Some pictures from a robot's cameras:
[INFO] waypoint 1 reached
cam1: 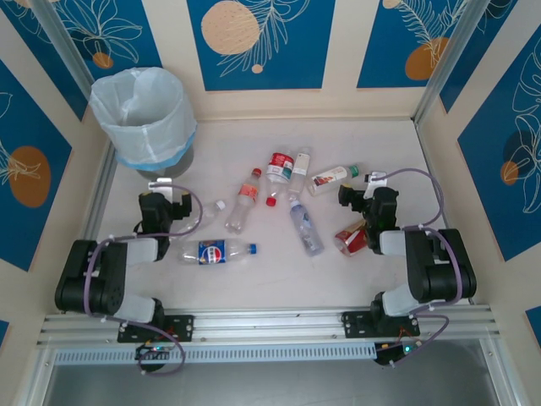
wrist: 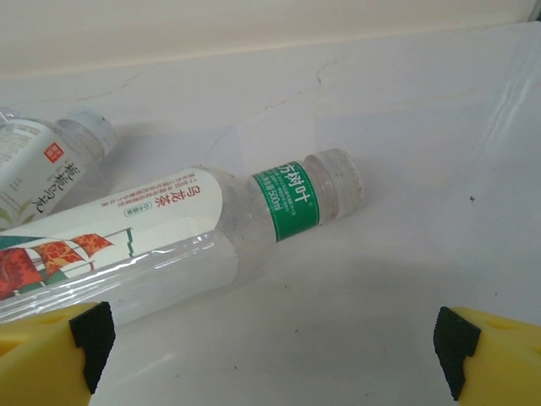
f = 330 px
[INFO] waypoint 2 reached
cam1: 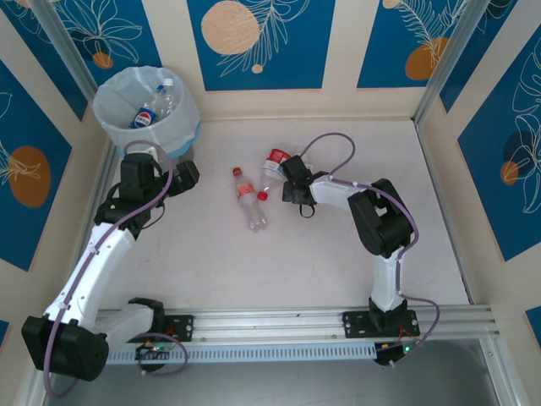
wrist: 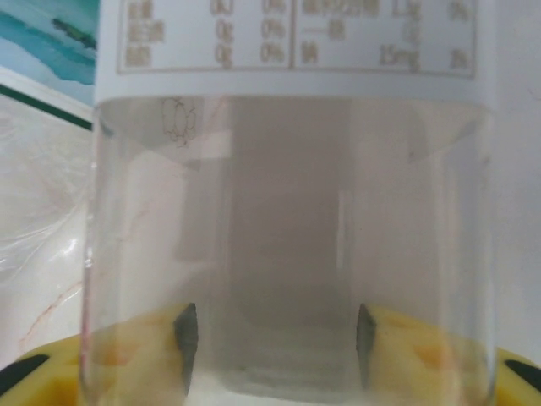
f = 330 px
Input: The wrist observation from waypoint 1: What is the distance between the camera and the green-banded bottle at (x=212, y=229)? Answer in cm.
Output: ~15.1 cm
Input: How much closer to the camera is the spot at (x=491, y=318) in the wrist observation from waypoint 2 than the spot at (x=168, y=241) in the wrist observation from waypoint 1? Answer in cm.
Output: 5.4 cm
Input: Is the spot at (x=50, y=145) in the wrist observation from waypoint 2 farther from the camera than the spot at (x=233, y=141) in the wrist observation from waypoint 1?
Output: nope
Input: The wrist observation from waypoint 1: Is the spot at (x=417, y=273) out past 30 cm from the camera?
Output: nope
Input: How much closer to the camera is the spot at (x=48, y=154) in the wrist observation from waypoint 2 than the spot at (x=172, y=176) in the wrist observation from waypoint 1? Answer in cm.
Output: 7.0 cm
